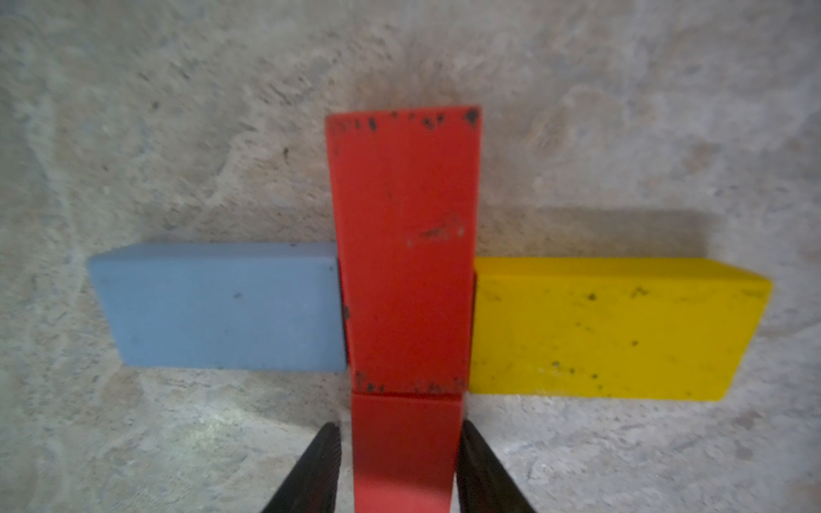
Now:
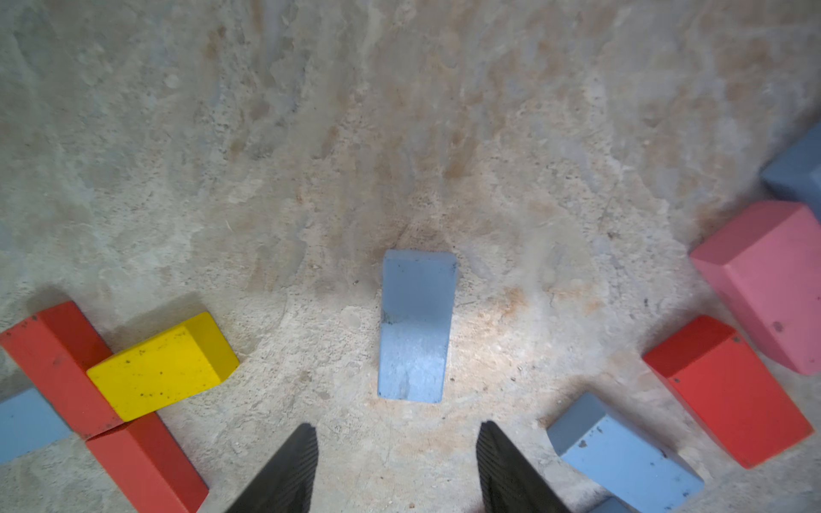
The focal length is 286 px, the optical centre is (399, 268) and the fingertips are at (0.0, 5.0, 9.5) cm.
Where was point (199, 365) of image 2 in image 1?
[720, 360]
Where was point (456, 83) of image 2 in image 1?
out of view
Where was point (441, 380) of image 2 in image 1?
out of view
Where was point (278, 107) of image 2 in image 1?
out of view
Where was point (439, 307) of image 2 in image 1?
out of view
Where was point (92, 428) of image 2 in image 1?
[396, 379]
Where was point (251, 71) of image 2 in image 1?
out of view
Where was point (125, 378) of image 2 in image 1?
[554, 322]
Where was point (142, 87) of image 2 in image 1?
out of view
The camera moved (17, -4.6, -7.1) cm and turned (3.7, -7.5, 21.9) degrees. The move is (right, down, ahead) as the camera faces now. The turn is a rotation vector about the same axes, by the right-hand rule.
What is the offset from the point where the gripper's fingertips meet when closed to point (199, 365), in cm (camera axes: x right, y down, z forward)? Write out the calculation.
Same point in image 1: (720, 360)
Lens distortion: small
Without the rotation = (720, 360) rotated by (-3.7, 7.5, -21.9) degrees = (842, 238)
Parallax in x = 842 - 199 = 643 px
Pixels from centre = 842 - 399 = 443 px
Depth = (focal length × move right - pixels from centre × move ahead) / parallax = (286 × 17 - 443 × (-7.1)) / 643 = (4862 - (-3145.3)) / 643 = 8007.3 / 643 = 12.5 cm
Right of the camera ≈ -8.7 cm
Down from the camera ≈ 3.9 cm
Offset = (right, down, depth) - fingertips = (-8.7, 3.9, 12.5) - (0.0, 5.0, 9.5) = (-8.7, -1.1, 3.0) cm
Between the fingers? no
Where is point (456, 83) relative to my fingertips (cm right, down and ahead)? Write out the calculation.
Same point in image 1: out of view, so can't triangulate
Estimated depth ≈ 9.7 cm
Right of the camera ≈ 2.0 cm
Down from the camera ≈ -5.9 cm
Offset = (right, down, depth) - fingertips = (2.0, -5.9, 9.7) - (0.0, 5.0, 9.5) = (2.0, -10.9, 0.2) cm
Between the fingers? no
